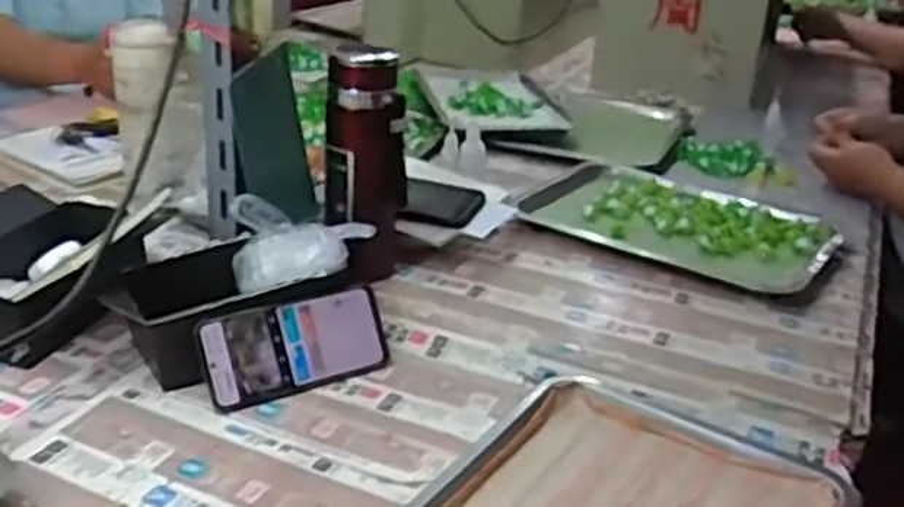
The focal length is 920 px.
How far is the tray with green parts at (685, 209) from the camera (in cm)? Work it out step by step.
Edges: (523, 194), (821, 270)
Actual span across the view ~ 36.3 cm
Span in the image = sqrt((821 - 523)**2 + (270 - 194)**2) = 308 px
Depth = focal length * actual span / span in the image = 920 * 36.3 / 308 = 108.4 cm
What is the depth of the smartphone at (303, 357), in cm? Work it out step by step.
Edges: (203, 370), (381, 322)
Actual span across the view ~ 16.1 cm
Span in the image = sqrt((381 - 203)**2 + (370 - 322)**2) = 184 px
Depth = focal length * actual span / span in the image = 920 * 16.1 / 184 = 80.5 cm
